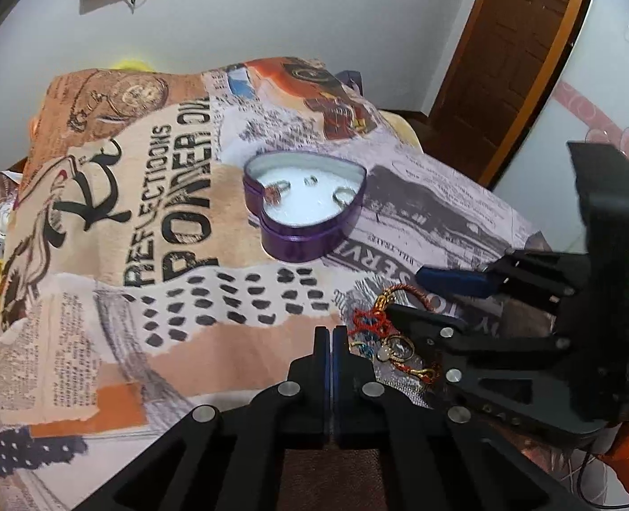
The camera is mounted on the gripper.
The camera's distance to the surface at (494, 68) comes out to 1199 millimeters.
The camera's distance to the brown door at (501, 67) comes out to 1150 millimeters.
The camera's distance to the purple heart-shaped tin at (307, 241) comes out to 179 millimeters.
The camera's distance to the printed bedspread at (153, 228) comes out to 177 millimeters.
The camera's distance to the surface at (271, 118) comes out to 314 millimeters.
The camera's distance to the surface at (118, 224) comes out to 178 millimeters.
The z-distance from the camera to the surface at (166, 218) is 183 millimeters.
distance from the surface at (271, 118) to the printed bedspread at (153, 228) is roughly 215 millimeters
